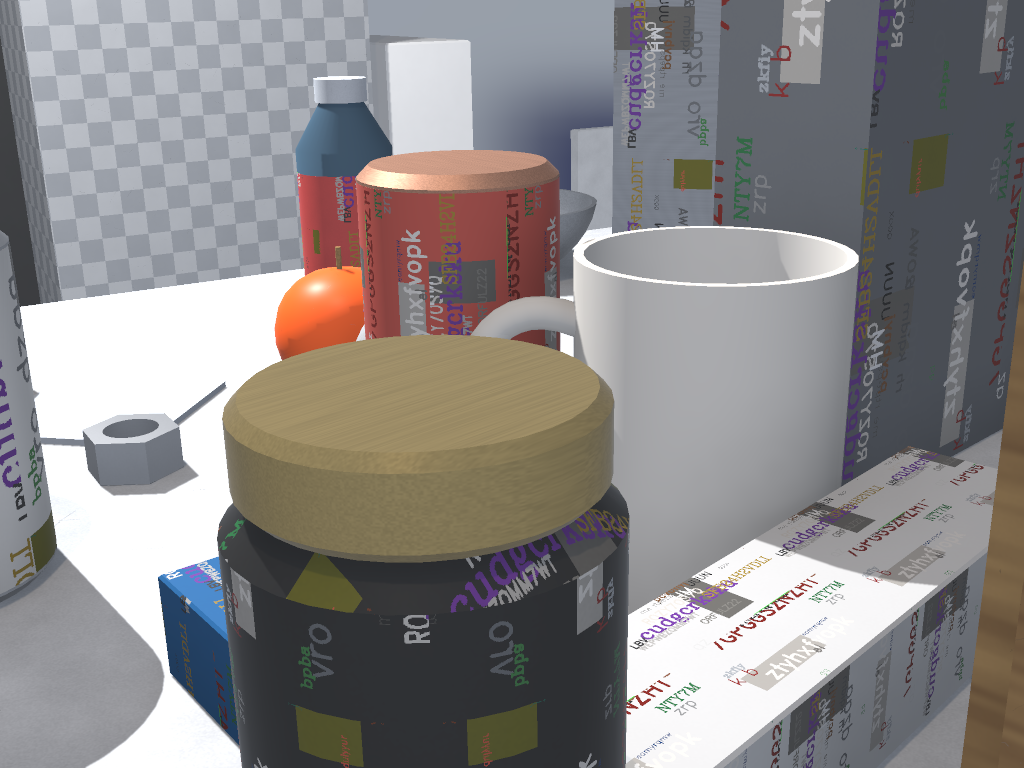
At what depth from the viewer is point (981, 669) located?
0.683 feet

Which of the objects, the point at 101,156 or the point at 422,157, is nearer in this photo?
the point at 422,157

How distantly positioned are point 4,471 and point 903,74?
0.300 m

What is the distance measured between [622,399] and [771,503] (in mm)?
50

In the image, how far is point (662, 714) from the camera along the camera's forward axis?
231 mm

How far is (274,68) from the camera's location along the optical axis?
1942 millimetres

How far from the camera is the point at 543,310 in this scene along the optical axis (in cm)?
34.1

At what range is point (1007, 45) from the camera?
1.335 feet

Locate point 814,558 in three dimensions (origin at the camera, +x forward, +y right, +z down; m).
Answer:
(0.293, 0.076, 0.044)

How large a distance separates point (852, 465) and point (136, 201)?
1.688 meters

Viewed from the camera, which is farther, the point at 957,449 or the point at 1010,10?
the point at 957,449

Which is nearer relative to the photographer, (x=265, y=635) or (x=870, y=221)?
(x=265, y=635)

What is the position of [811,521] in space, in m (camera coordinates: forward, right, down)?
(0.313, 0.080, 0.037)

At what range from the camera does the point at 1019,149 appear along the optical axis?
0.431m

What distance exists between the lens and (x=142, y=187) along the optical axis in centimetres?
188.7

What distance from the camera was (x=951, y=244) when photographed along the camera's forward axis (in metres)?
0.411

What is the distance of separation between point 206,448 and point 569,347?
0.203 metres

